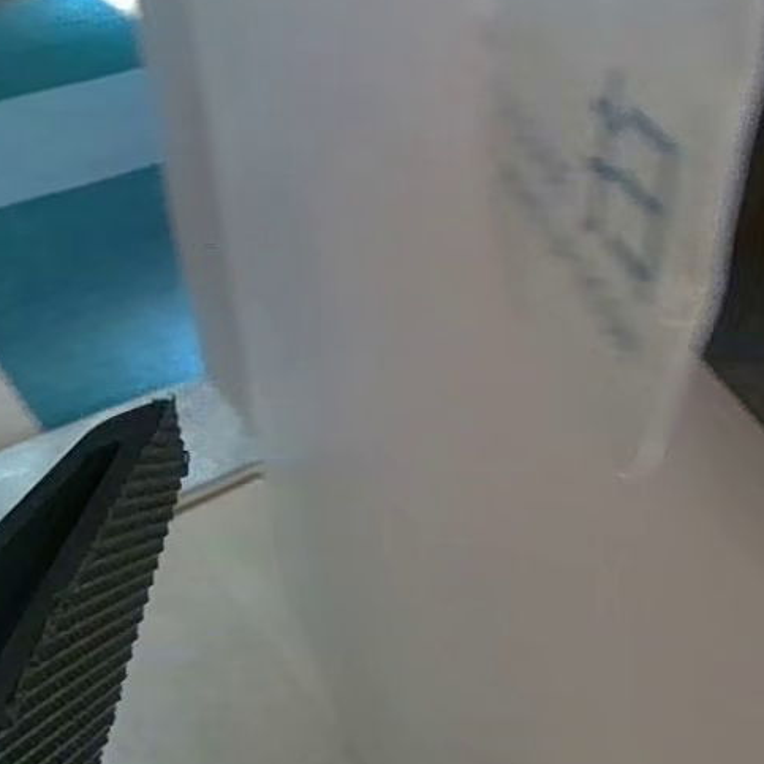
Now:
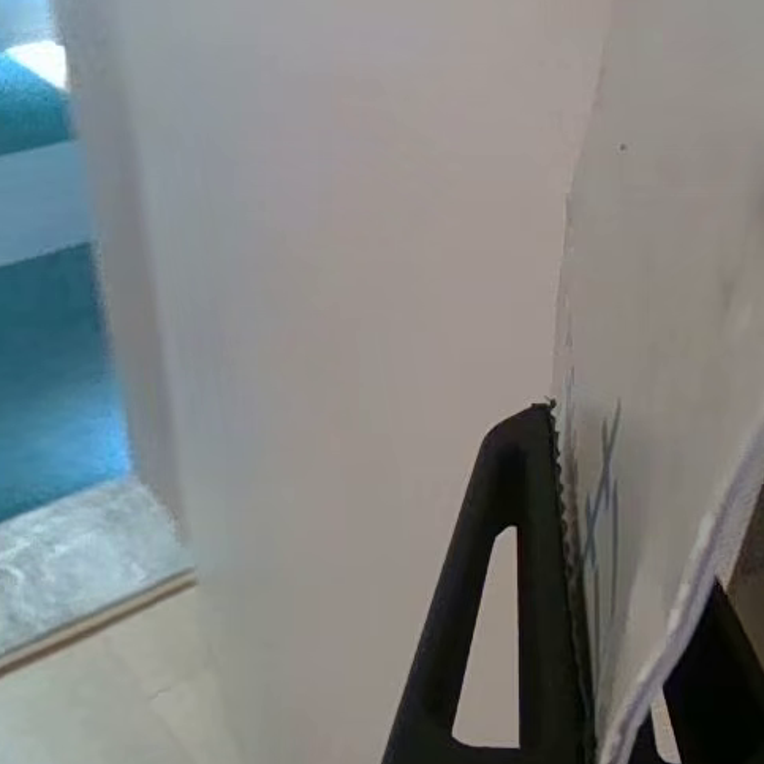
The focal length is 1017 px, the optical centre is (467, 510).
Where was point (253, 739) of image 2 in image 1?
[310, 607]
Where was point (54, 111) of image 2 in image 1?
[125, 39]
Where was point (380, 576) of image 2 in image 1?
[401, 390]
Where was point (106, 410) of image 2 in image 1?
[177, 318]
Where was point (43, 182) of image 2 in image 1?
[118, 107]
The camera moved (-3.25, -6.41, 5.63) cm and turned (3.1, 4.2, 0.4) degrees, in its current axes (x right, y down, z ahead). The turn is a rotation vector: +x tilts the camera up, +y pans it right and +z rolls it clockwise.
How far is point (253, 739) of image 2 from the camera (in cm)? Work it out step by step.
In image 1: (310, 607)
Lens distortion: small
With the camera's turn undone = (310, 607) rotated by (-3.1, -4.2, -0.4) degrees = (232, 666)
Shift in y = 666 - 739 = -73 px
Pixels from centre = 666 - 510 = 156 px
Depth = (focal length × move down - pixels from centre × move ahead) / shift = (1017 × (-6.41) - 156 × 5.63) / (-73) = (-6518.97 - 878.28) / (-73) = -7397.25 / (-73) = 101.3 cm
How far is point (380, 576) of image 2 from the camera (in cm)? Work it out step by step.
In image 1: (401, 390)
Lens distortion: small
With the camera's turn undone = (401, 390) rotated by (-3.1, -4.2, -0.4) degrees = (325, 446)
Shift in y = 446 - 576 = -130 px
Pixels from centre = 446 - 510 = -64 px
Depth = (focal length × move down - pixels from centre × move ahead) / shift = (1017 × (-6.41) - (-64) × 5.63) / (-130) = (-6518.97 - (-360.32)) / (-130) = -6158.65 / (-130) = 47.4 cm
